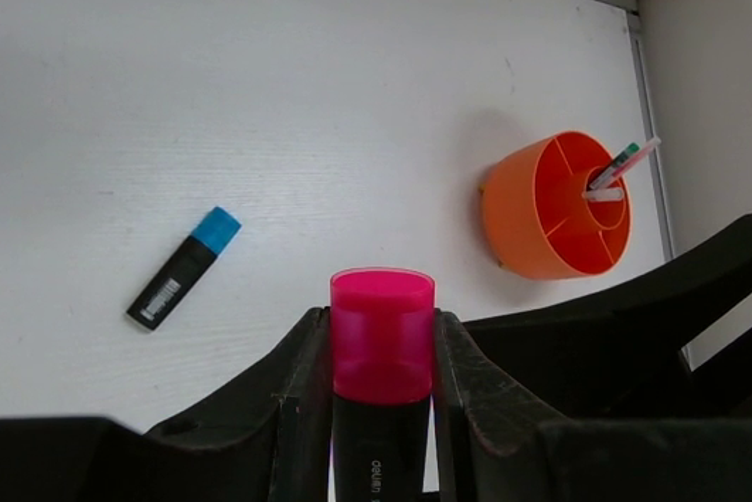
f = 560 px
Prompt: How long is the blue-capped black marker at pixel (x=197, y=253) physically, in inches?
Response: Around 4.1 in

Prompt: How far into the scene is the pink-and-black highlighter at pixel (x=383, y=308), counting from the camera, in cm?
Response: Around 13.2 cm

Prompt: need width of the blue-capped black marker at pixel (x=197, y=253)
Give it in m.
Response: Around 0.026 m

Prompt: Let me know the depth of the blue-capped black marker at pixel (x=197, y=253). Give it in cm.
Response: Around 42.0 cm

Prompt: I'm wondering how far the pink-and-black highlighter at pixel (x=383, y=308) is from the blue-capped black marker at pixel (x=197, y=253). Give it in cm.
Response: Around 32.8 cm

